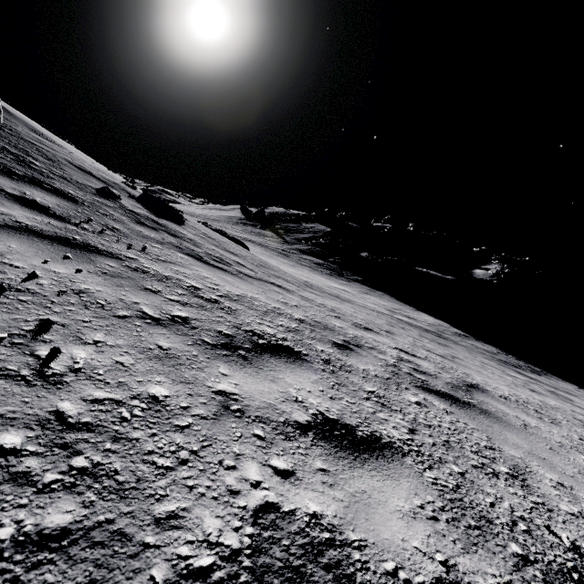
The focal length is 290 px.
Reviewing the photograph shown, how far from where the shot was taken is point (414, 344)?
7.40 meters

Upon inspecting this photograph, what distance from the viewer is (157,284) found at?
282 cm

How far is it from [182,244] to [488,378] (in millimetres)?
7439

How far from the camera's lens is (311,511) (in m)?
1.12

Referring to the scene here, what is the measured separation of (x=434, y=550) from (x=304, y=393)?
1038mm

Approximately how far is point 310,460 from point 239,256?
713cm

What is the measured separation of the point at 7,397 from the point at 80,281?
1.29m

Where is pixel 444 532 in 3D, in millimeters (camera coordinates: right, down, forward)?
(680, 1070, 1299)

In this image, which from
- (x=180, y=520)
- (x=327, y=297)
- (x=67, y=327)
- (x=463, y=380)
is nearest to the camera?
(x=180, y=520)

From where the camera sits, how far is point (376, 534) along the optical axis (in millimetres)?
1140

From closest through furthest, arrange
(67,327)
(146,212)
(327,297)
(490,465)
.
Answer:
(67,327)
(490,465)
(146,212)
(327,297)

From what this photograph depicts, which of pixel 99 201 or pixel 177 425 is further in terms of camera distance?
pixel 99 201

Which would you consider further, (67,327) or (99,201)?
(99,201)

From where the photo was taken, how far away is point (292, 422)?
64.2 inches

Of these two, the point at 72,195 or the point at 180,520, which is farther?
the point at 72,195

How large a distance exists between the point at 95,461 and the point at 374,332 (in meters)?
5.79

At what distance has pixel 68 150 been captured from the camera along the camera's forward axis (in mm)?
8445

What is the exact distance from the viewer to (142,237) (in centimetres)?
460

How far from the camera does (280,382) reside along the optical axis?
2.02 meters

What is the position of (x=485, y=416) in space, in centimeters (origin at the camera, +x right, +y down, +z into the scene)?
(225, 144, 338)

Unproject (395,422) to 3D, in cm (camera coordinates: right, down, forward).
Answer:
(78, 99, 220)

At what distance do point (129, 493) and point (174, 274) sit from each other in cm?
278

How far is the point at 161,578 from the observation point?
752 mm
